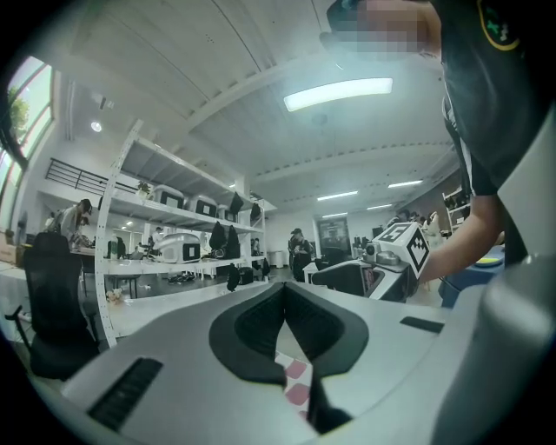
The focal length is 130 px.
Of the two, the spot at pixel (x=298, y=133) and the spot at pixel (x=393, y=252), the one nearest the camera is the spot at pixel (x=393, y=252).
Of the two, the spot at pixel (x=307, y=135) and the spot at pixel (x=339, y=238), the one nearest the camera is the spot at pixel (x=307, y=135).
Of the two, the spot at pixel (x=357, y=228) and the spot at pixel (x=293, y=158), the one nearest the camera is the spot at pixel (x=293, y=158).
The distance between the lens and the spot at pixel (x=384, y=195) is 496 centimetres.
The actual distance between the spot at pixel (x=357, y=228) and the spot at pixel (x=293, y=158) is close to 481 centimetres.
